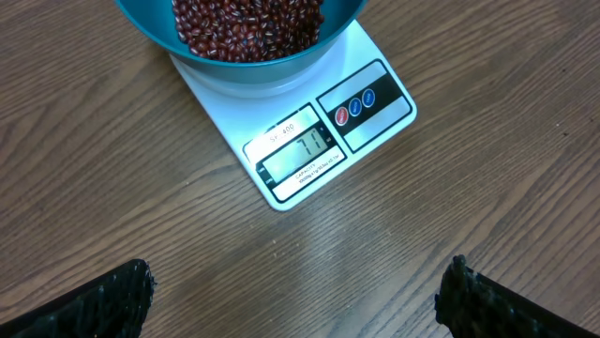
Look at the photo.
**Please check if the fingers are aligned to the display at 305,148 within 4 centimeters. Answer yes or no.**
yes

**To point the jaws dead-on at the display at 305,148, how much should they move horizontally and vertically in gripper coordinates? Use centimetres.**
right 0.4 centimeters, down 2.2 centimeters

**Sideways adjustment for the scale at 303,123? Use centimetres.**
right 0.2 centimeters

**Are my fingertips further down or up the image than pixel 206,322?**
up

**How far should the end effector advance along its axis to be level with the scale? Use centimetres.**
16.9 centimeters

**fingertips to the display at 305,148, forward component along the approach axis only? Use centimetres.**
15.9 centimeters

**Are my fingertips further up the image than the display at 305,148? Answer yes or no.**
no

